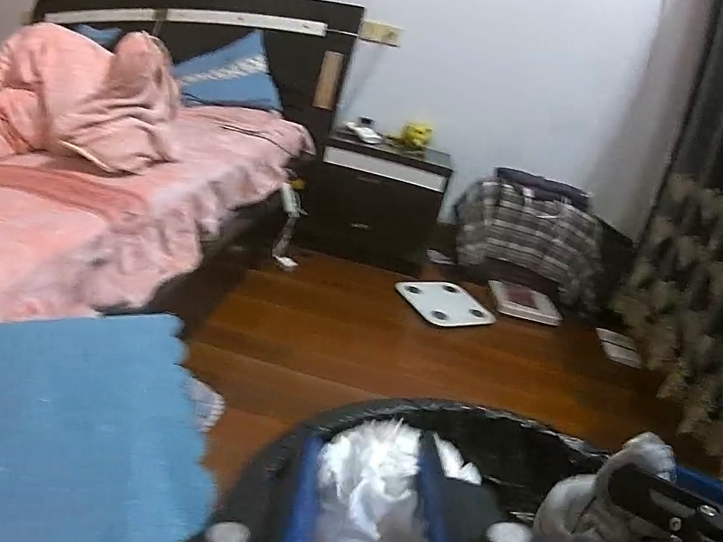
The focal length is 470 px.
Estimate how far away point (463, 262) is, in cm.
190.5
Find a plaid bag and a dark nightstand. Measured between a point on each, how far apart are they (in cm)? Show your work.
Plaid bag: pixel (507, 223), depth ≈ 181.4 cm
Dark nightstand: pixel (370, 202), depth ≈ 175.1 cm
Difference across the image ≈ 55.4 cm
Depth difference = 181.4 - 175.1 = 6.3 cm
Total distance = √(difference across the image² + depth difference²) = √(55.4² + 6.3²) = 55.8 cm
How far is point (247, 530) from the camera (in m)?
0.08
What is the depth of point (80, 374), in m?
0.32
